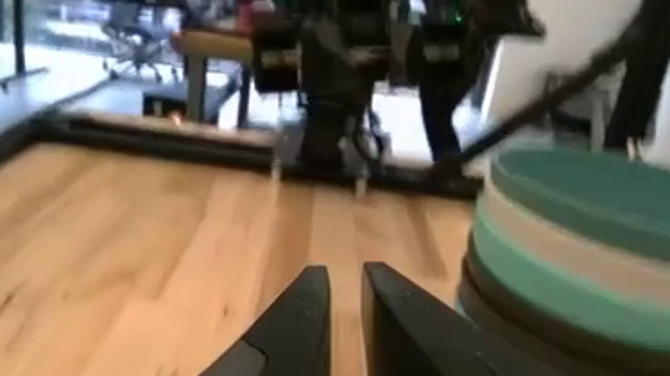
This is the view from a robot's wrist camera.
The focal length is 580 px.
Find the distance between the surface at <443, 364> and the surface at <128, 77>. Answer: 507.1cm
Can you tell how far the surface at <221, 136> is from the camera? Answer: 80.2cm
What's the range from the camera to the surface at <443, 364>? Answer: 6.8cm
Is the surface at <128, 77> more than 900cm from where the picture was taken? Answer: Nope
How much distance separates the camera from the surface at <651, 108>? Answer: 71.5cm
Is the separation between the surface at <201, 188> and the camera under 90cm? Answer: Yep
